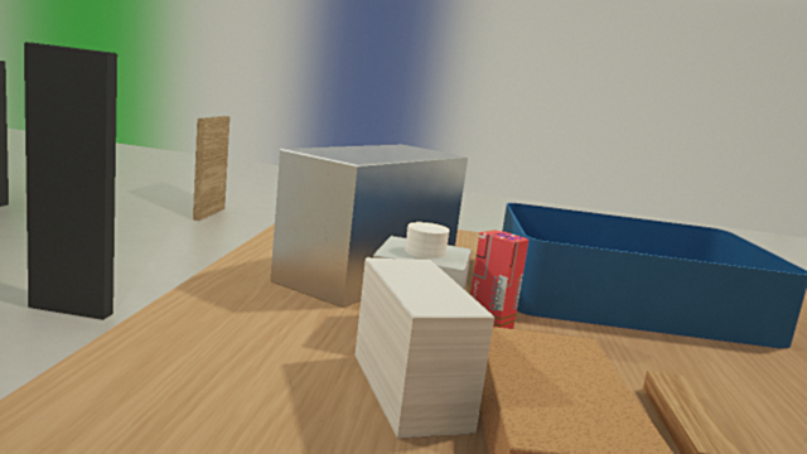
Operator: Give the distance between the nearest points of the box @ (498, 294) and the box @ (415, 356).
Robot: 7 cm
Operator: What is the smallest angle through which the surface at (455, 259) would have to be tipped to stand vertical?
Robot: 90 deg
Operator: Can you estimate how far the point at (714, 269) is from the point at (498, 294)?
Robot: 20 cm
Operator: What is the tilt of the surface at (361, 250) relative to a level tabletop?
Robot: 90 deg
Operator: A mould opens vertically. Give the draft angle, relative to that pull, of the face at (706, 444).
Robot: 90 deg
